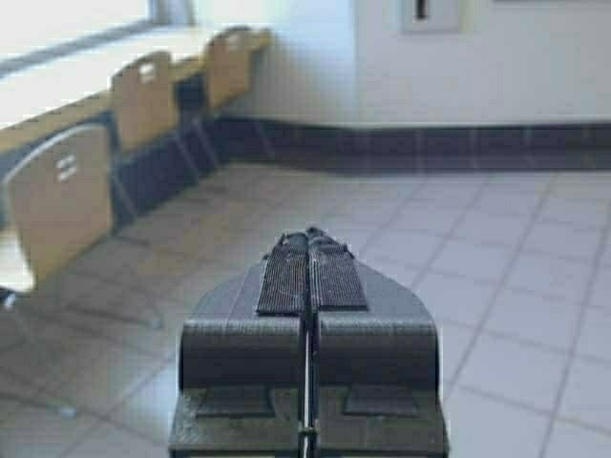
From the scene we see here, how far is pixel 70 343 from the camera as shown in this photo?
2.001 metres

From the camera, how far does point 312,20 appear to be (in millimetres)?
2858

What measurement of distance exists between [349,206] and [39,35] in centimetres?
150.1

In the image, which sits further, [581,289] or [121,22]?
[121,22]

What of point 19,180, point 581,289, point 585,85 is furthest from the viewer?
point 585,85

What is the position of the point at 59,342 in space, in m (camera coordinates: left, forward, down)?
(0.900, 2.006, 0.420)

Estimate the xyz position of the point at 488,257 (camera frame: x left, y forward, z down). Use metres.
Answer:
(-0.553, 2.199, 0.154)

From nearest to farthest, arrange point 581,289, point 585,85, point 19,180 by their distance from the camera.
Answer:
point 19,180
point 581,289
point 585,85

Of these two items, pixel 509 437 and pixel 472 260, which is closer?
pixel 509 437

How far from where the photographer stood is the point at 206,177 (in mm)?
3011

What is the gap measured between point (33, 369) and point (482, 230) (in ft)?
5.344

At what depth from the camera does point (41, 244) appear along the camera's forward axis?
156.7cm

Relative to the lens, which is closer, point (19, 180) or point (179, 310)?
point (19, 180)

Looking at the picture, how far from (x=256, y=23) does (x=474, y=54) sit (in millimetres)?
1056

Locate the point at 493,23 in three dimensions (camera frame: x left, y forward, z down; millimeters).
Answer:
(-701, 2699, -844)

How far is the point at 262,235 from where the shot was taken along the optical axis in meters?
2.478

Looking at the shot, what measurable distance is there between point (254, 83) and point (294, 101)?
23.9 centimetres

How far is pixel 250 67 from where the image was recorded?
121.90 inches

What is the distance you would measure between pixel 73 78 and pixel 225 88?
673mm

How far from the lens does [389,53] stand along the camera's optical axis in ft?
9.249

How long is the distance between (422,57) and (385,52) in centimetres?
17.2

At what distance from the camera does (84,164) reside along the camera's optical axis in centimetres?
163.4

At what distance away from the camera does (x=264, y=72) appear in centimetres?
308.1
